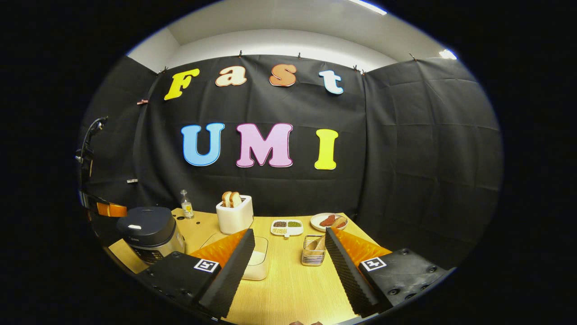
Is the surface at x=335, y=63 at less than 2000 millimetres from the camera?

Yes

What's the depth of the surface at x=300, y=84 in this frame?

942 millimetres

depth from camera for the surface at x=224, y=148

843 millimetres

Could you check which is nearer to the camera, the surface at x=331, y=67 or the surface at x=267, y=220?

The surface at x=267, y=220

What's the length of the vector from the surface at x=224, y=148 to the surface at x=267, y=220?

561 millimetres

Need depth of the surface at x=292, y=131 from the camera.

939 millimetres

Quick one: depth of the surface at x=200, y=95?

762 millimetres

